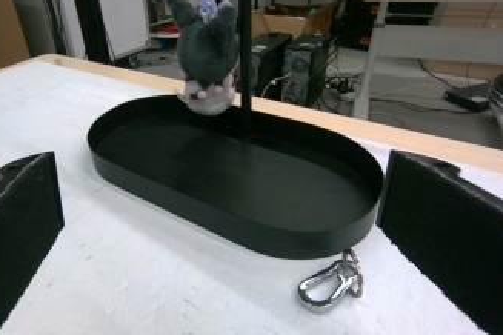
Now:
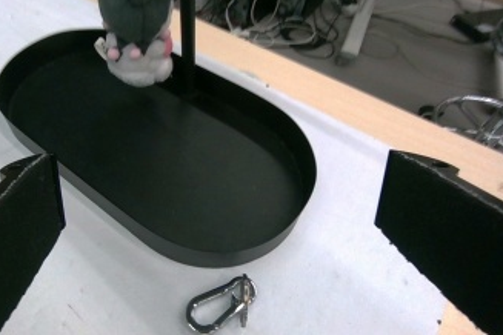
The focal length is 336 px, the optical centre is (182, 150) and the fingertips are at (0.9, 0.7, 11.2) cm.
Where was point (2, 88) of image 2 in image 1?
[92, 139]
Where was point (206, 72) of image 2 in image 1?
[262, 115]
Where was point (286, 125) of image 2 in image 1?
[343, 145]
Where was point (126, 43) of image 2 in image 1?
[208, 84]
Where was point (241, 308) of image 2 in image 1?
[350, 283]
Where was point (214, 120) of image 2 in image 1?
[274, 152]
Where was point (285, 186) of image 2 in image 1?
[353, 192]
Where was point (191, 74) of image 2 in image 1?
[248, 118]
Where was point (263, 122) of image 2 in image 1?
[318, 149]
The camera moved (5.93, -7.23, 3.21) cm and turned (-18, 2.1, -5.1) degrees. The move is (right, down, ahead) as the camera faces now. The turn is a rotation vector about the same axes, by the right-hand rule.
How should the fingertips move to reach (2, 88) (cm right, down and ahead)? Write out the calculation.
Match in image 1: (92, 139)
Lens distortion: small
With the camera's turn undone = (92, 139) rotated by (18, -2.1, 5.1) degrees = (78, 18)
Shift in x = 78 - 2 = 76 px
Pixels from centre = 78 - 182 = -104 px
Depth = (focal length * move right - pixels from centre * move ahead) / shift = (336 * 5.93 - (-104) * 3.21) / 76 = (1992.48 - (-333.84)) / 76 = 2326.32 / 76 = 30.6 cm
Right of the camera ~ -16.6 cm
Down from the camera ~ -5.7 cm
Offset = (right, down, depth) - fingertips = (-16.6, -5.7, 30.6) - (0.9, 0.7, 11.2) = (-17.5, -6.4, 19.4) cm
Would the fingertips close on that exact spot? no
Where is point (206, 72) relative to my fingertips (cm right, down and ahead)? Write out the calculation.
Match in image 1: (262, 115)
Lens distortion: small
With the camera's turn undone = (262, 115) rotated by (18, -2.1, 5.1) degrees = (263, 9)
Shift in y = 9 - 72 = -63 px
Pixels from centre = 9 - 150 = -141 px
Depth = (focal length * move down - pixels from centre * move ahead) / shift = (336 * (-7.23) - (-141) * 3.21) / (-63) = (-2429.28 - (-452.61)) / (-63) = -1976.67 / (-63) = 31.4 cm
Right of the camera = (x - centre x) * depth / focal length = (206 - 182) * 31.4 / 336 = 2.2 cm
Down from the camera = (y - centre y) * depth / focal length = (72 - 150) * 31.4 / 336 = -7.3 cm
Offset = (right, down, depth) - fingertips = (2.2, -7.3, 31.4) - (0.9, 0.7, 11.2) = (1.3, -8.0, 20.2) cm
Would the fingertips close on that exact spot? no
